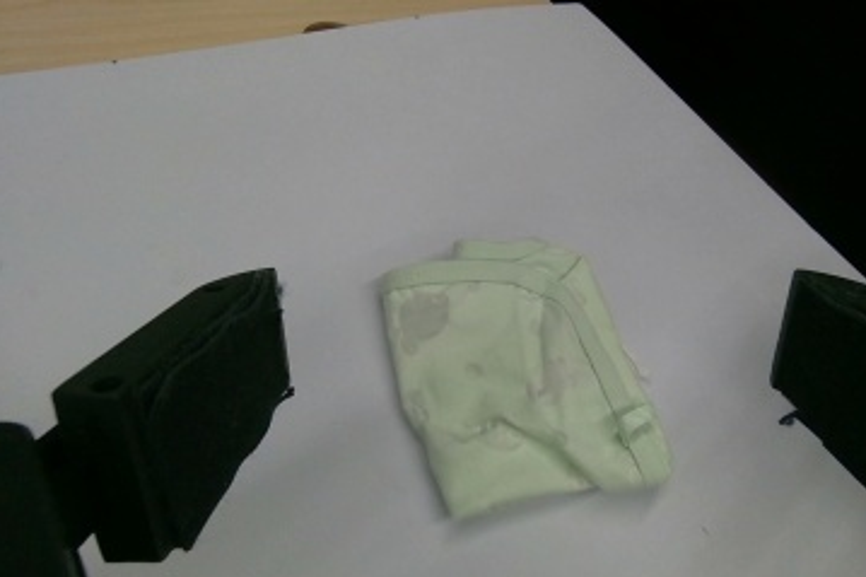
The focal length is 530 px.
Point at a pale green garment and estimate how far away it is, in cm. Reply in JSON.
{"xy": [529, 414], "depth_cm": 23.7}
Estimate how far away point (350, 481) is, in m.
0.210
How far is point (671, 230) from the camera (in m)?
0.364
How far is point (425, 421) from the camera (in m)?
0.229
